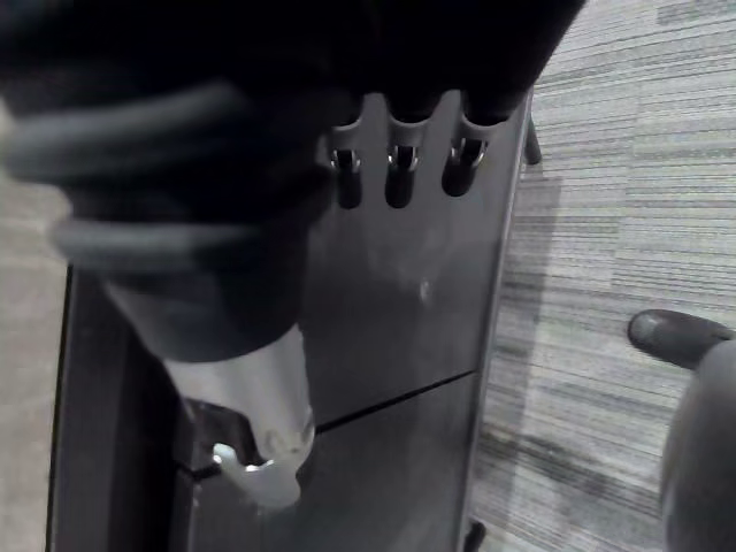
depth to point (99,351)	0.108 m.
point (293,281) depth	0.062 m.
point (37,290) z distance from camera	0.095 m.
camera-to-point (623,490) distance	0.517 m.
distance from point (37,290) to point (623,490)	0.713 m.
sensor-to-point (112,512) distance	0.116 m.
